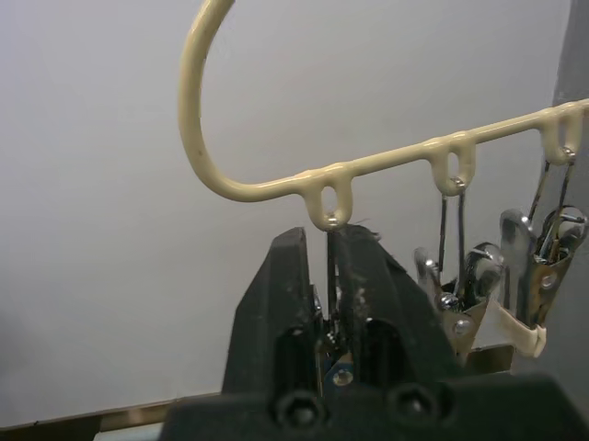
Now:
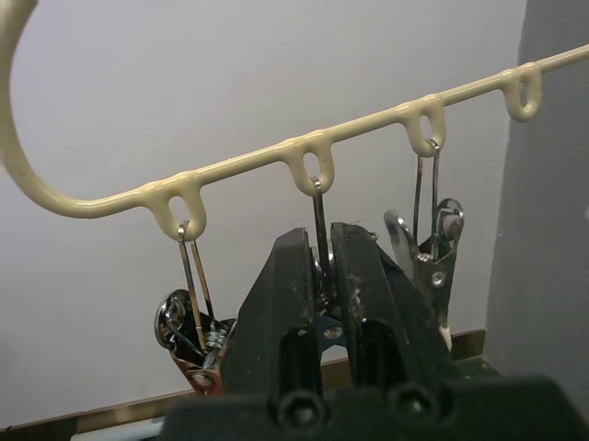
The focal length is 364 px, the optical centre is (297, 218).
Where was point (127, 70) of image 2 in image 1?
[164, 74]
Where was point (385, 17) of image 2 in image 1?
[422, 26]
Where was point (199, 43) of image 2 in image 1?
[235, 49]
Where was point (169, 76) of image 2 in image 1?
[205, 81]
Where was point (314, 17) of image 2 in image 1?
[350, 25]
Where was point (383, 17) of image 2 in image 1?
[420, 26]
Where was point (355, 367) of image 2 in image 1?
on the gripper
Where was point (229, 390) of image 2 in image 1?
on the gripper
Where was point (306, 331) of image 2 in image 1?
on the gripper
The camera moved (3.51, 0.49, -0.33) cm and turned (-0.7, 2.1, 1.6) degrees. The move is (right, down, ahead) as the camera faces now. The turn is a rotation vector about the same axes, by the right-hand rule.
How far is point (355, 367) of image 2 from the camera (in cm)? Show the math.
In image 1: it moves with the camera, so can't triangulate
Depth ≈ 6.7 cm
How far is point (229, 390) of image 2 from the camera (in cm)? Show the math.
In image 1: it moves with the camera, so can't triangulate
Depth ≈ 6.0 cm
